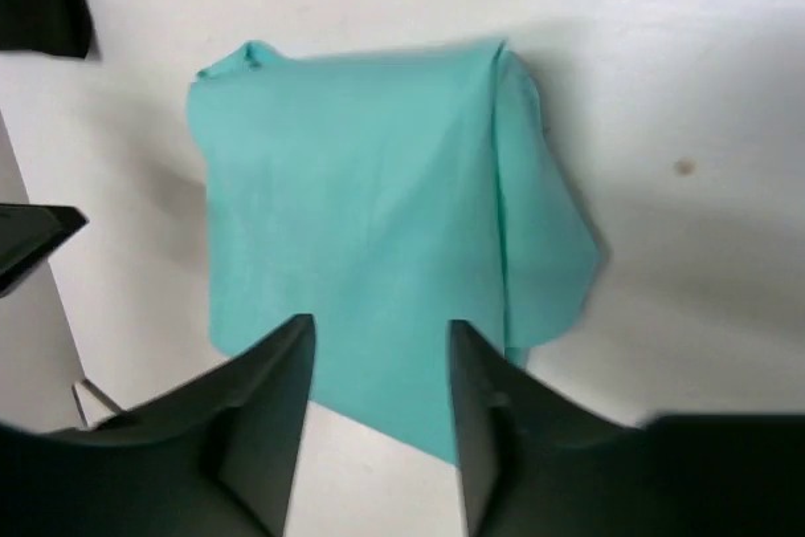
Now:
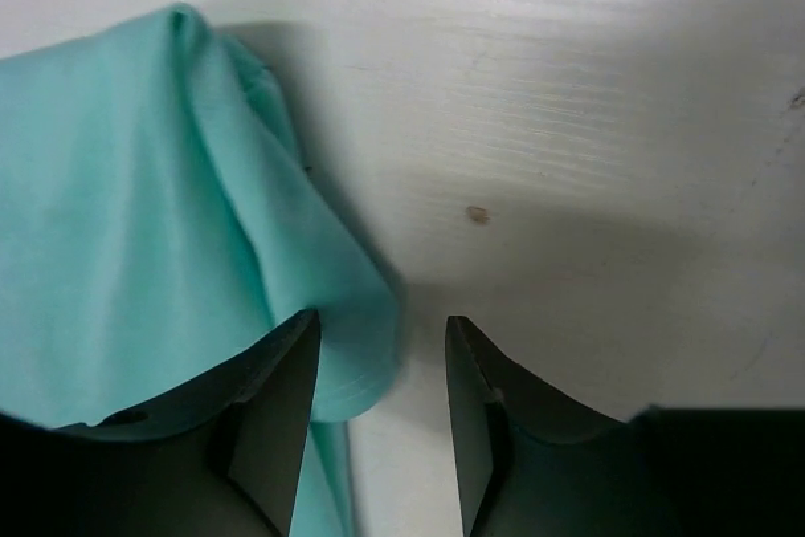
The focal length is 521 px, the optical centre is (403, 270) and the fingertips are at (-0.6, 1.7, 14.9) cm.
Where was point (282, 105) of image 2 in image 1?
[538, 101]
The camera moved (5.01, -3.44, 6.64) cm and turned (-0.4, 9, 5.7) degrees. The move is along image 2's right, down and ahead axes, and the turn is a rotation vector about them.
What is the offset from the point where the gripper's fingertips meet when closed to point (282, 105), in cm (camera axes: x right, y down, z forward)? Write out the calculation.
Match in image 1: (538, 101)
Lens distortion: small
Corrected for the turn = (538, 101) rotated by (0.4, -9, -5.7) degrees = (437, 93)
Parallax in x = 437 − 282 = 155 px
Pixels from centre = 437 − 403 = 34 px
Depth = (focal length × move right − pixels from centre × move ahead) / parallax = (521 × 5.01 − 34 × 6.64) / 155 = (2610.21 − 225.76) / 155 = 2384.45 / 155 = 15.4 cm
Right of the camera = (x − centre x) × depth / focal length = (282 − 403) × 15.4 / 521 = -3.6 cm
Down from the camera = (y − centre y) × depth / focal length = (105 − 270) × 15.4 / 521 = -4.9 cm
Offset = (right, down, depth) − fingertips = (-3.6, -4.9, 15.4) − (-0.6, 1.7, 14.9) = (-3.0, -6.6, 0.5) cm
Is that point where the fingertips would close? no
